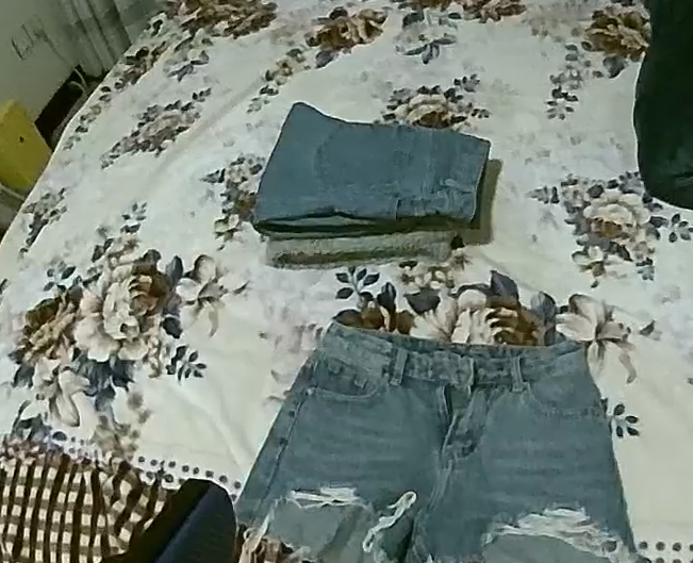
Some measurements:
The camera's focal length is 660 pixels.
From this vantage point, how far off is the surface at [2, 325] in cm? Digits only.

114.4

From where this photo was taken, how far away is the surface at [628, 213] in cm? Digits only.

95.2

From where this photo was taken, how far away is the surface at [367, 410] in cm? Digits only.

84.9

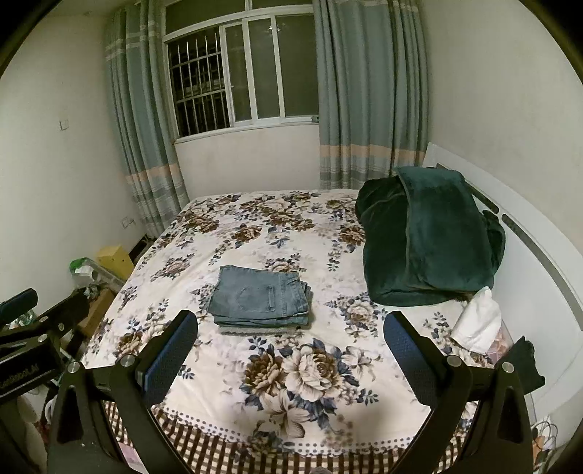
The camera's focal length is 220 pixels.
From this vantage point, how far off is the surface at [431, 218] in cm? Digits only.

79.9

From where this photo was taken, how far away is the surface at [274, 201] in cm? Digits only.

160.8

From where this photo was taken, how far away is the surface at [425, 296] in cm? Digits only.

78.8

